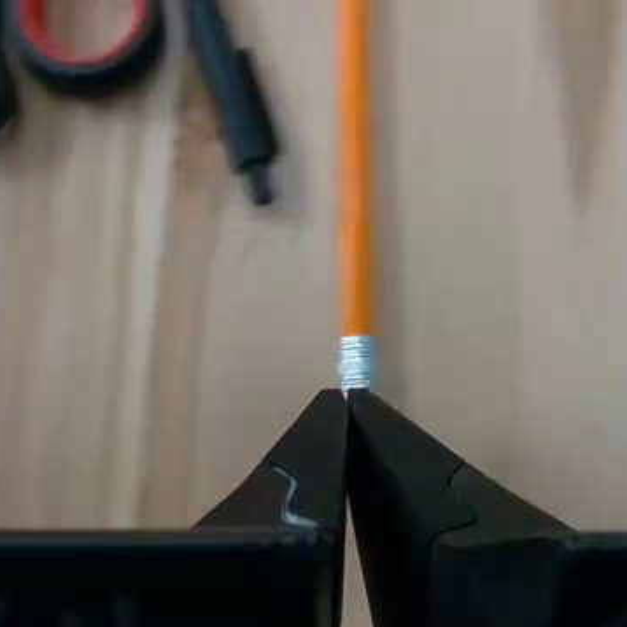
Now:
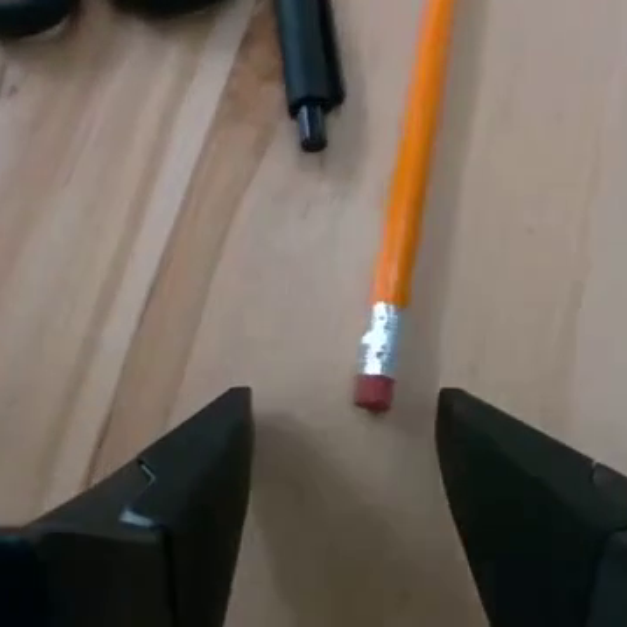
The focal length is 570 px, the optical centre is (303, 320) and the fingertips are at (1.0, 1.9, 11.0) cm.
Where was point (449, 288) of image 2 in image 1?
[405, 307]
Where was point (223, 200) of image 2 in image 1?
[195, 264]
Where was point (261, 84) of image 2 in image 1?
[205, 144]
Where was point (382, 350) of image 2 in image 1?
[358, 377]
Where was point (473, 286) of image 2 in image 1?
[426, 301]
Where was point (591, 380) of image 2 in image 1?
[538, 368]
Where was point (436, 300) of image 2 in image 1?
[398, 317]
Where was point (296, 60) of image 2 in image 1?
[235, 127]
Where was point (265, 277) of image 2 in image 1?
[246, 327]
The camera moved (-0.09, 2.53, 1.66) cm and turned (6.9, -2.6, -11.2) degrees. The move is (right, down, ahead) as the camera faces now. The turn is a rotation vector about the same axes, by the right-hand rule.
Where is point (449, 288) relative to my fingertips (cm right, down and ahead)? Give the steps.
Same point in image 1: (405, 307)
Lens distortion: small
Without the rotation = (405, 307) rotated by (-6.9, 2.6, 11.2) degrees = (426, 399)
Shift in y = 399 − 288 = 111 px
Pixels from centre = 399 − 320 = 79 px
Depth = (focal length × move down − pixels from centre × move ahead) ÷ shift = (570 × 2.53 − 79 × 1.66) ÷ 111 = (1442.1 − 131.14) ÷ 111 = 1310.96 ÷ 111 = 11.8 cm
Right of the camera = (x − centre x) × depth ÷ focal length = (449 − 303) × 11.8 ÷ 570 = 3.0 cm
Down from the camera = (y − centre y) × depth ÷ focal length = (288 − 320) × 11.8 ÷ 570 = -0.7 cm
From the fingertips = (right, down, depth) − fingertips = (3.0, -0.7, 11.8) − (1.0, 1.9, 11.0) = (2.0, -2.6, 0.8) cm
Between the fingers? no
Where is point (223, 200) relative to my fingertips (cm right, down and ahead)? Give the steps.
Same point in image 1: (195, 264)
Lens distortion: small
Without the rotation = (195, 264) rotated by (-6.9, 2.6, 11.2) degrees = (228, 315)
Shift in y = 315 − 200 = 115 px
Pixels from centre = 315 − 320 = -5 px
Depth = (focal length × move down − pixels from centre × move ahead) ÷ shift = (570 × 2.53 − (-5) × 1.66) ÷ 115 = (1442.1 − (-8.3)) ÷ 115 = 1450.4 ÷ 115 = 12.6 cm
Right of the camera = (x − centre x) × depth ÷ focal length = (223 − 303) × 12.6 ÷ 570 = -1.8 cm
Down from the camera = (y − centre y) × depth ÷ focal length = (200 − 320) × 12.6 ÷ 570 = -2.7 cm
From the fingertips = (right, down, depth) − fingertips = (-1.8, -2.7, 12.6) − (1.0, 1.9, 11.0) = (-2.8, -4.6, 1.6) cm
Between the fingers? no
